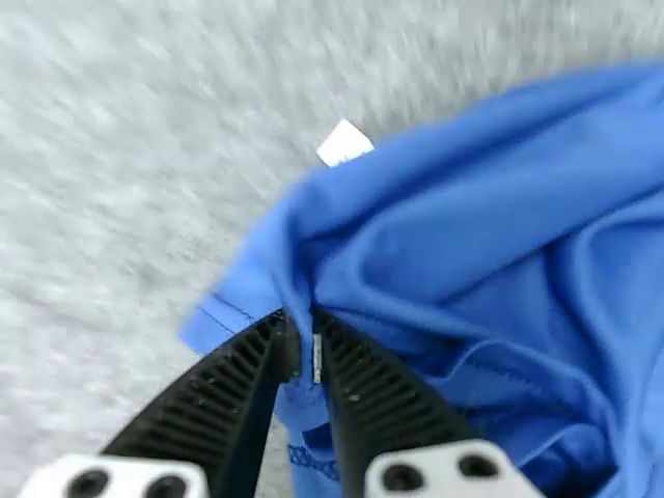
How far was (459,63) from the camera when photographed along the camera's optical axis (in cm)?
15.6

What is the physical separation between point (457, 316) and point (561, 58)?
9.5cm

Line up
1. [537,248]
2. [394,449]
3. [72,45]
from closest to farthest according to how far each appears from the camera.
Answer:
[394,449] → [72,45] → [537,248]

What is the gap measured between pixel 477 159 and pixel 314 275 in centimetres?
6.3

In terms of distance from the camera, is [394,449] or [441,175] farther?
[441,175]

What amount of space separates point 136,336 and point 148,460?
0.268ft

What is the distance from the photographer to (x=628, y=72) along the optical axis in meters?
0.150

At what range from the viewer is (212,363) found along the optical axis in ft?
0.346

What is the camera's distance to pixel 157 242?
0.151 m

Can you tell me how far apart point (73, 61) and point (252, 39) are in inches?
2.07

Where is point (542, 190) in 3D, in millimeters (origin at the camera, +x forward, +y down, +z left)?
(150, -17, -71)

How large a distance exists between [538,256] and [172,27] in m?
0.140

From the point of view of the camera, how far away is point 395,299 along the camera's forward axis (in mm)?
153

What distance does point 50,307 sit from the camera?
0.490 ft

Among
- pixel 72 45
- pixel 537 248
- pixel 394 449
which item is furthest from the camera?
pixel 537 248

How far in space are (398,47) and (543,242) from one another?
8.0 cm

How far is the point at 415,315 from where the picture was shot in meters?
0.154

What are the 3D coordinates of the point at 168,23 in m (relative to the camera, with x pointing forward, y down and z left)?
(0.141, -0.065, 0.045)

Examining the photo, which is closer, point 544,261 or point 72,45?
point 72,45

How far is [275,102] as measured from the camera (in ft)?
0.489

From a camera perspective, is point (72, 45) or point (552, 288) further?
point (552, 288)

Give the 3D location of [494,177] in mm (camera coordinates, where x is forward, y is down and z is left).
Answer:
(149, -21, -55)

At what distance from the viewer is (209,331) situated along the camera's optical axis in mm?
154
